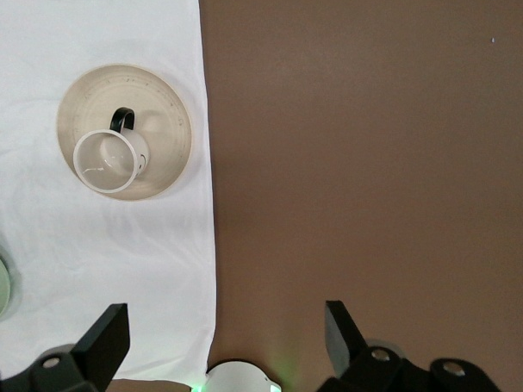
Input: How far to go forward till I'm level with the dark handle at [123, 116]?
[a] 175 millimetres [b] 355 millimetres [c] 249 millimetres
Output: b
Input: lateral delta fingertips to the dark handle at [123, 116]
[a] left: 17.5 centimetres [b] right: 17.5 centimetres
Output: a
